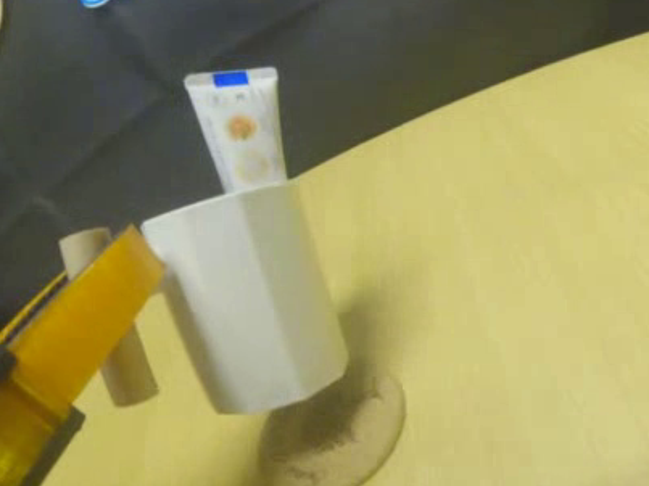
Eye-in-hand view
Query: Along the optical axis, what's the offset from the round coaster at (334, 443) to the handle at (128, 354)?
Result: About -0.034 metres
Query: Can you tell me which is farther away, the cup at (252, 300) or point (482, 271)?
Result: Point (482, 271)
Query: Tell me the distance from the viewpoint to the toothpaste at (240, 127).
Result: About 0.255 metres
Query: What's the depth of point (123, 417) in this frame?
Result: About 0.415 metres
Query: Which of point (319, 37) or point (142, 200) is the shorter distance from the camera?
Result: Point (319, 37)
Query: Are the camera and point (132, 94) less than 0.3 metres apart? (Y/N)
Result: N
